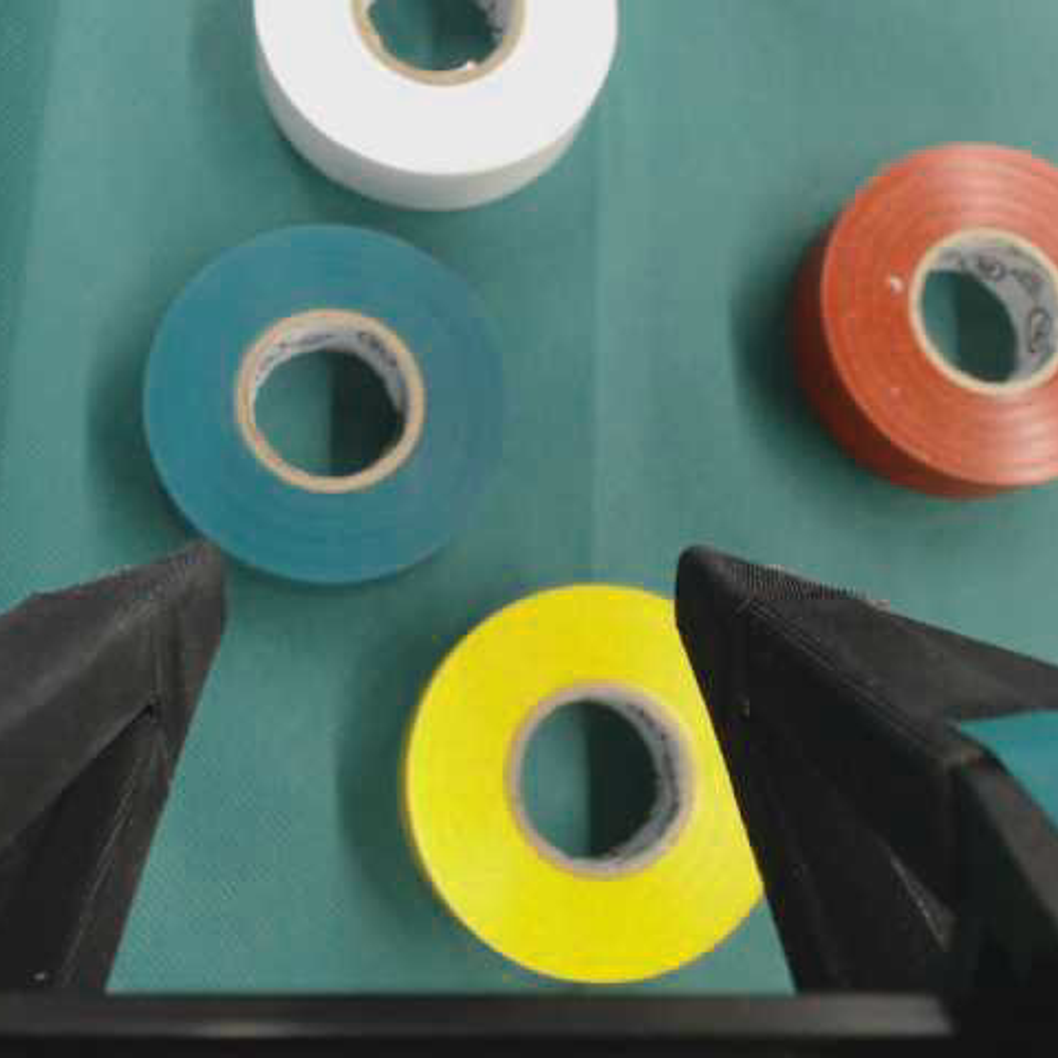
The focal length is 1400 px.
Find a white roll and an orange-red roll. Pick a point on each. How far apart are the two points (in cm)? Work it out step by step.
White roll: pixel (415, 137), depth ≈ 28.5 cm
Orange-red roll: pixel (997, 214), depth ≈ 29.7 cm
Difference in the image plane ≈ 12.4 cm
Depth difference = 29.7 - 28.5 = 1.2 cm
Total distance = √(difference in the image plane² + depth difference²) = √(12.4² + 1.2²) = 12.5 cm
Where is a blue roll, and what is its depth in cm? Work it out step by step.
Position in the image: (287, 296)
Opposite edges: (146, 405), (501, 405)
Apparent span = 501 - 146 = 355 px
True span ≈ 6.9 cm
Distance from the camera = focal length × true span / apparent span = 1400 × 6.9 / 355 = 27.2 cm
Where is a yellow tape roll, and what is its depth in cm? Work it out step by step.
Position in the image: (635, 913)
Opposite edges: (504, 610), (627, 978)
Apparent span = √((627 - 504)² + (978 - 610)²) = 388 px
True span ≈ 7.1 cm
Distance from the camera = focal length × true span / apparent span = 1400 × 7.1 / 388 = 25.6 cm
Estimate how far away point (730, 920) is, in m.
0.262
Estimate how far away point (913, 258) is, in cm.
29.3
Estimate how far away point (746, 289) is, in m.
0.307
